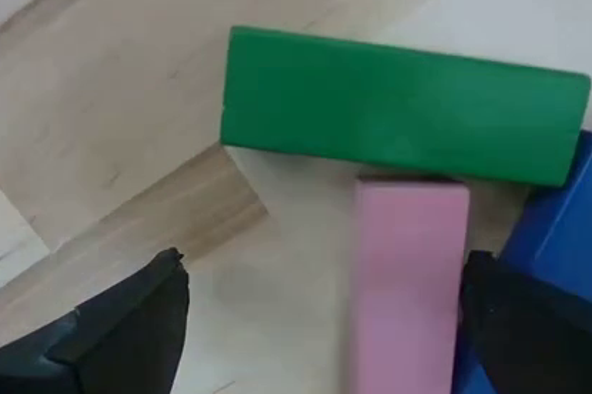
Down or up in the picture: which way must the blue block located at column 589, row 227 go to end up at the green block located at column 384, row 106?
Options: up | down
up
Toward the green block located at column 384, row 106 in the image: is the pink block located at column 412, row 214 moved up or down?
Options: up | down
up
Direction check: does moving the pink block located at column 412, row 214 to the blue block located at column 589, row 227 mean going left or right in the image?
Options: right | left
right
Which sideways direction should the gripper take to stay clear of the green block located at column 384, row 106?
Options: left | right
left
